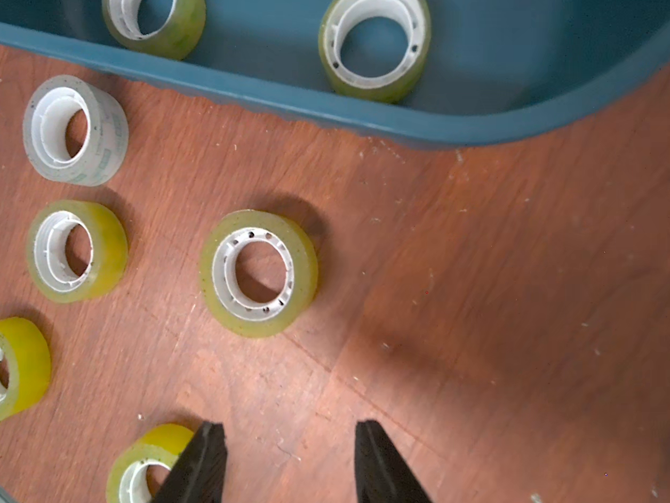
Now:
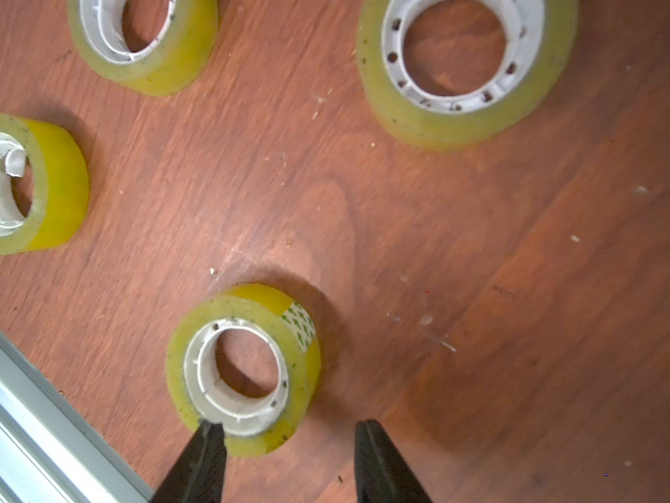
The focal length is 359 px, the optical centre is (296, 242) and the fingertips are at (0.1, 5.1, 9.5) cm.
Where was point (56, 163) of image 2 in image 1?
[23, 353]
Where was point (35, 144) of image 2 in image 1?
[8, 345]
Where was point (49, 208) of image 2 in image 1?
[21, 386]
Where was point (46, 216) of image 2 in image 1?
[20, 391]
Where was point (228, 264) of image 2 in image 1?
[150, 410]
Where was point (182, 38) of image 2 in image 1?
[101, 270]
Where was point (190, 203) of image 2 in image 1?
[120, 369]
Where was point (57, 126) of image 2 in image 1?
[25, 320]
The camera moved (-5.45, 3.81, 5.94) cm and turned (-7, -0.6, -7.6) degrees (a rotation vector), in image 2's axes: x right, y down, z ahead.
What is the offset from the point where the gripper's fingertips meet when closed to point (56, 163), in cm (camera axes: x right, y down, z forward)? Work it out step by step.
Same point in image 1: (23, 353)
Lens distortion: small, but non-square pixels can throw off triangulation
Depth: about 12.7 cm
Right of the camera: about -8.5 cm
Down from the camera: about -2.6 cm
Offset = (right, down, depth) - fingertips = (-8.5, -2.6, 12.7) - (0.1, 5.1, 9.5) = (-8.6, -7.7, 3.2) cm
Would the fingertips close on that exact spot? no
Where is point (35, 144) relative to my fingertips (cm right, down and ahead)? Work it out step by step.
Same point in image 1: (8, 345)
Lens distortion: small, but non-square pixels can throw off triangulation
Depth: about 12.3 cm
Right of the camera: about -8.9 cm
Down from the camera: about -3.1 cm
Offset = (right, down, depth) - fingertips = (-8.9, -3.1, 12.3) - (0.1, 5.1, 9.5) = (-9.0, -8.2, 2.8) cm
Would the fingertips close on that exact spot? no
